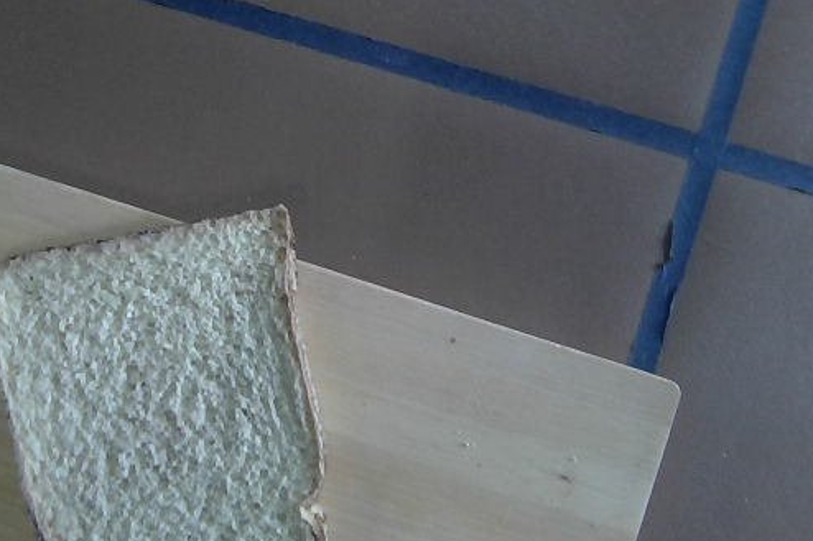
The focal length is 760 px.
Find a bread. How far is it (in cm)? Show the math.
Pixel: (150, 356)
Opposite edges: (21, 462), (315, 406)
Apparent span = sqrt((315 - 21)^2 + (462 - 406)^2) = 299 px
True span: about 9.3 cm
Distance from the camera = focal length * true span / apparent span = 760 * 9.3 / 299 = 23.6 cm
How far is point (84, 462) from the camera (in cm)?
23.5
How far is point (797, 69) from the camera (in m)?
0.260
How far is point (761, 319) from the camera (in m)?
0.250
